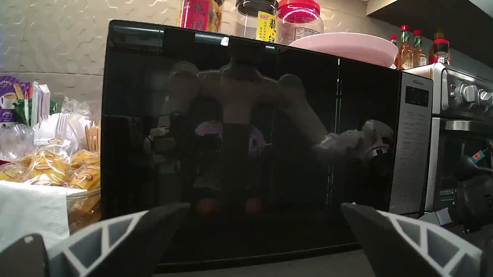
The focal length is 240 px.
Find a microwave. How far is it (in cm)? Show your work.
Position in the image: (263, 135)
Edge pixels: (253, 260), (272, 43)
Size in pixels = sqrt((272 - 253)^2 + (260 - 43)^2) = 218 px
True size ≈ 29.1 cm
Depth = focal length * true size / size in pixels = 240 * 29.1 / 218 = 32.0 cm
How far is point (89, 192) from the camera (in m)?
0.275
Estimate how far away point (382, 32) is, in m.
0.854
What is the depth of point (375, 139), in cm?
37.9
